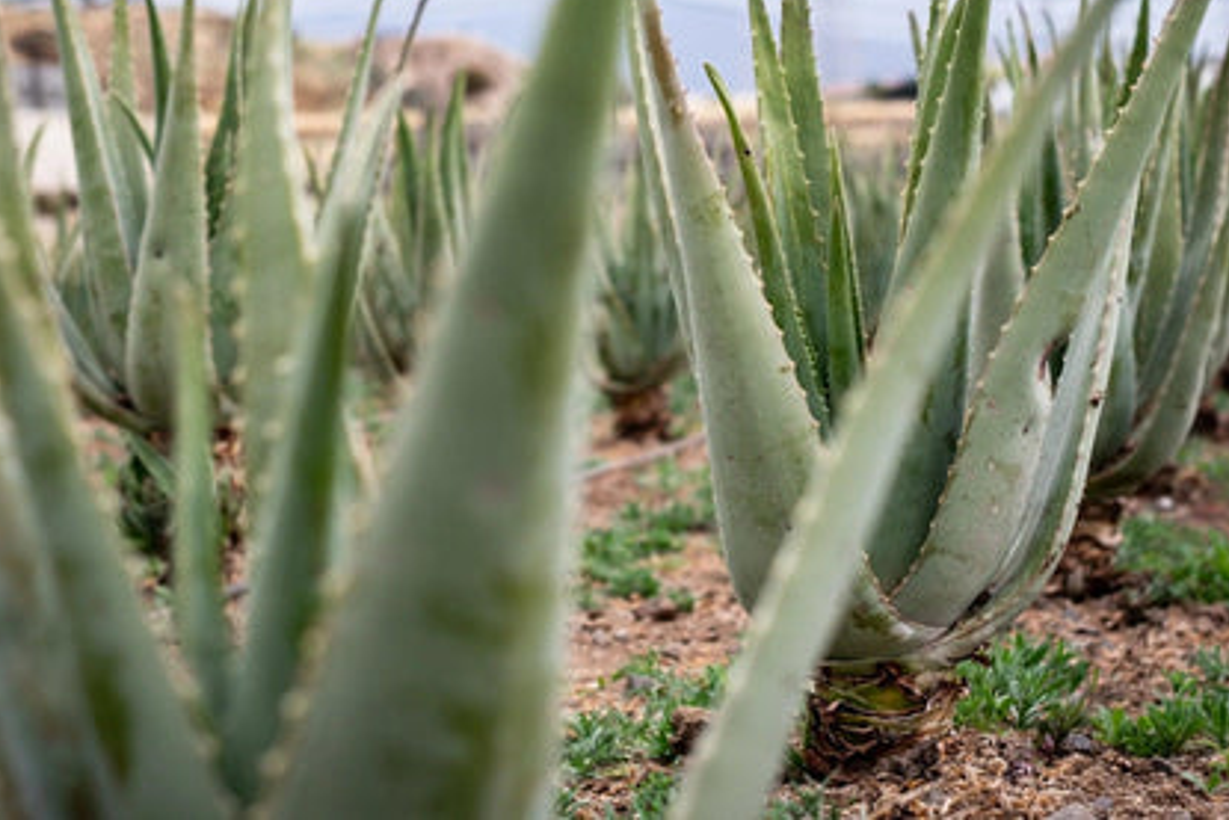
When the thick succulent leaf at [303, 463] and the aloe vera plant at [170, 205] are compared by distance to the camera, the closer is the thick succulent leaf.
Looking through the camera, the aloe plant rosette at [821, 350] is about 172.8 cm away.
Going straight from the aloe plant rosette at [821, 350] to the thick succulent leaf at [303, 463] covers 67.7 cm.
